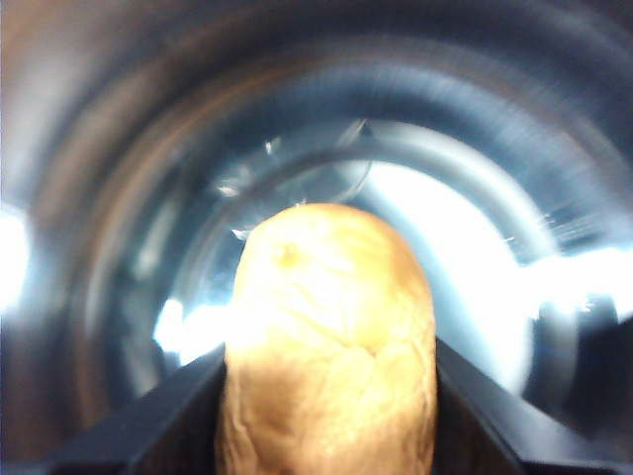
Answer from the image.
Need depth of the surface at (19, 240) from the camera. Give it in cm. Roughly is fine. 12 centimetres
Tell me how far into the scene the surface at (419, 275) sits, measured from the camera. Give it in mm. 117 millimetres
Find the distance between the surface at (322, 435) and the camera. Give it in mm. 93 millimetres
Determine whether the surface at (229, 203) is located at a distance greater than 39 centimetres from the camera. no
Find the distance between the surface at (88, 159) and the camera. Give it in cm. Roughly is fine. 13 centimetres
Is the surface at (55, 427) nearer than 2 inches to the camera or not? no
